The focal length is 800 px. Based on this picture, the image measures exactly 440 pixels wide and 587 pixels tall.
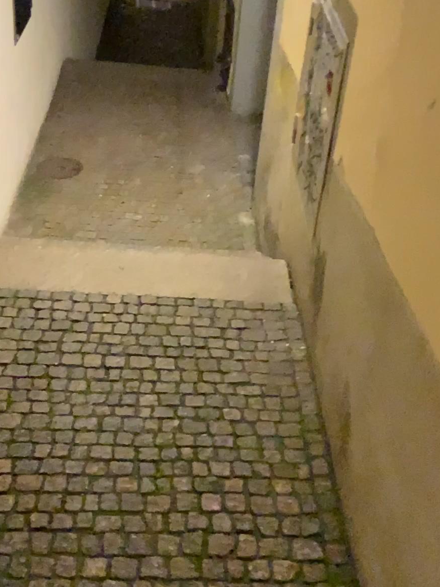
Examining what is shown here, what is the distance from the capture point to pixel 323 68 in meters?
2.78

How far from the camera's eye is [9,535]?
2080mm

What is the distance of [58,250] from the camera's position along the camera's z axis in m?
3.34

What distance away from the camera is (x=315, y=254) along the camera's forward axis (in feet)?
9.13

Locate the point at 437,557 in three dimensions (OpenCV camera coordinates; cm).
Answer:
(39, 48, 147)

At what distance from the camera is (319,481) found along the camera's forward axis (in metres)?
2.33

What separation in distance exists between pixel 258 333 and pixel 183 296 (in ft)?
1.21

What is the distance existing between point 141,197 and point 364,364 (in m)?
3.04

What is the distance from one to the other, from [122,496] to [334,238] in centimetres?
99

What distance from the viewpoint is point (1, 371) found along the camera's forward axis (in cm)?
262

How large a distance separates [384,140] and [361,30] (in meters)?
0.45

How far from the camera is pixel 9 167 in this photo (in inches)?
181

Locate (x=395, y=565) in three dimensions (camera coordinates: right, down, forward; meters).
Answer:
(0.37, 0.58, 1.72)

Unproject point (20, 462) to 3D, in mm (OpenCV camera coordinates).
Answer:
(-568, 481, 2292)

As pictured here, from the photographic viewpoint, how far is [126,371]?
2.69m

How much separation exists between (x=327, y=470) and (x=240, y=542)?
0.36 metres

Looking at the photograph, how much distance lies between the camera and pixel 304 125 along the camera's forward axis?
10.5 ft
